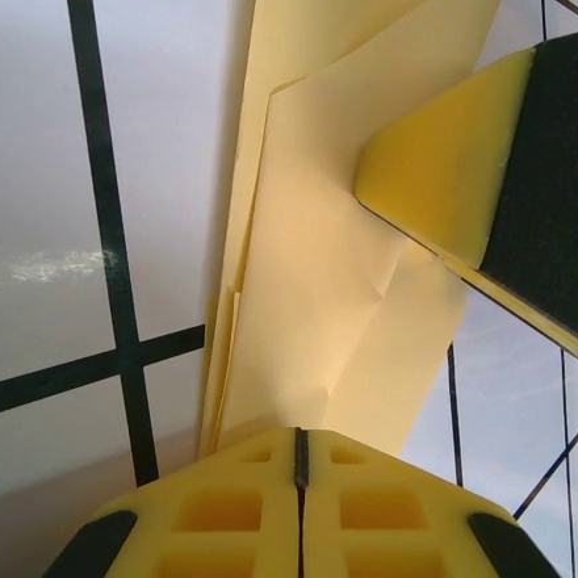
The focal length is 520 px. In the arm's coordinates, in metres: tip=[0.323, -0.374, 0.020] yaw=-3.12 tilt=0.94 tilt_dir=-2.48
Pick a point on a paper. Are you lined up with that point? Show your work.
Paper: pixel (342, 296)
Where the gripper would land if lowered straight down: (264, 443)
Offset right in the picture ≈ 0.021 m
Offset up in the picture ≈ 0.029 m
Picture right, in the arm's axes = (cos(yaw), sin(yaw)) = (cos(-3.12), sin(-3.12)) = (-1.000, -0.022)
Picture up, in the arm's axes = (-sin(yaw), cos(yaw)) = (0.022, -1.000)
Move = offset right * picture right + offset up * picture up = 0.021 * (-1.000, -0.022) + 0.029 * (0.022, -1.000) = (-0.020, -0.029) m
Target = tip + move = (0.323, -0.374) + (-0.020, -0.029) = (0.303, -0.403) m
Length of the move = sqrt((-0.020)^2 + (-0.029)^2) = 0.035 m
Lined up (within 0.02 m)? 0.035 >= 0.02, so no
